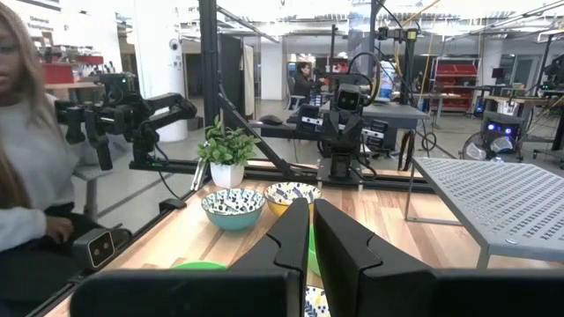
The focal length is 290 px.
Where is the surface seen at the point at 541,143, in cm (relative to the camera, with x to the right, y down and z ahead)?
(338.8, -23.8, 371.3)

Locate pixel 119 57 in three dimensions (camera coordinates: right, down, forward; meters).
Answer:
(-2.370, -1.502, 4.069)

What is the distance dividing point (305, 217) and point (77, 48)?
480.8 cm

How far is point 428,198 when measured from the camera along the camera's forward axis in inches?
28.10

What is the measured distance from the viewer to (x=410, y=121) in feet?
3.917

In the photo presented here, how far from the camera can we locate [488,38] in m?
3.899

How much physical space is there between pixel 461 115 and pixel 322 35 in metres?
2.347

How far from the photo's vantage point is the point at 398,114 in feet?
3.988

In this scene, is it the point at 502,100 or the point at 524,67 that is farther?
the point at 524,67

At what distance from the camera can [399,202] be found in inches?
27.34

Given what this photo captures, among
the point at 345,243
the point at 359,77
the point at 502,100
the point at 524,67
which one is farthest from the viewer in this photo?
the point at 524,67

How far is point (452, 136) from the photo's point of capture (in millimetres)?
3744

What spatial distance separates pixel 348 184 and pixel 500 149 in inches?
138.67

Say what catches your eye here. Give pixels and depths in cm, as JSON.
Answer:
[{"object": "table", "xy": [189, 239], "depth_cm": 51.9}]

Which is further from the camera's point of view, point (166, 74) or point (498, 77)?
point (498, 77)

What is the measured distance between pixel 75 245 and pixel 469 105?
4.880 meters

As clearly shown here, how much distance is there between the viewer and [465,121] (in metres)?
4.114

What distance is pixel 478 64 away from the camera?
13.121 ft
